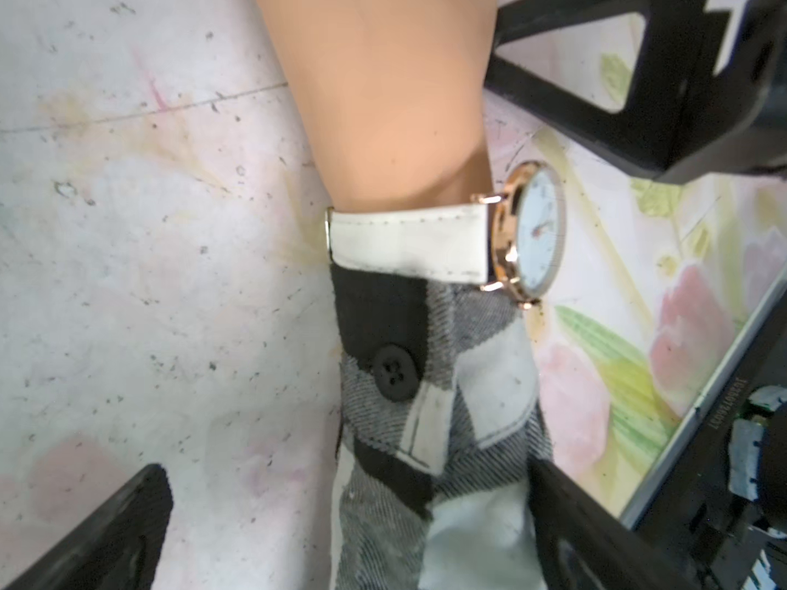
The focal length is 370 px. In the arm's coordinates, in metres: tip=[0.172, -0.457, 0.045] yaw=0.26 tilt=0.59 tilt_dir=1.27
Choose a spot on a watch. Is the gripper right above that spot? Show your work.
Watch: at (532, 234)
Going straight down, the gripper lands at: (311, 430)
Error right in the image: about 0.038 m
Error up in the image: about 0.059 m
Image right, in the arm's axes = (cos(yaw), sin(yaw)) = (cos(0.26), sin(0.26)) = (0.966, 0.257)
Image up, in the arm's axes = (-sin(yaw), cos(yaw)) = (-0.257, 0.966)
Move = error right * image right + error up * image up = 0.038 * (0.966, 0.257) + 0.059 * (-0.257, 0.966) = (0.022, 0.067) m
Goal = tip + move = (0.172, -0.457) + (0.022, 0.067) = (0.194, -0.390) m
Distance to move = sqrt(0.022^2 + 0.067^2) = 0.071 m
Lined up (within 0.02 m)? 0.071 >= 0.02, so no
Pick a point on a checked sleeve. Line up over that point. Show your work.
Checked sleeve: at (443, 411)
Going straight down, the gripper lands at: (311, 430)
Error right in the image: about 0.018 m
Error up in the image: about 0.021 m
Image right, in the arm's axes = (cos(yaw), sin(yaw)) = (cos(0.26), sin(0.26)) = (0.966, 0.257)
Image up, in the arm's axes = (-sin(yaw), cos(yaw)) = (-0.257, 0.966)
Move = error right * image right + error up * image up = 0.018 * (0.966, 0.257) + 0.021 * (-0.257, 0.966) = (0.012, 0.025) m
Goal = tip + move = (0.172, -0.457) + (0.012, 0.025) = (0.184, -0.432) m
Distance to move = sqrt(0.012^2 + 0.025^2) = 0.028 m
Already lined up (within 0.02 m)? 0.028 >= 0.02, so no
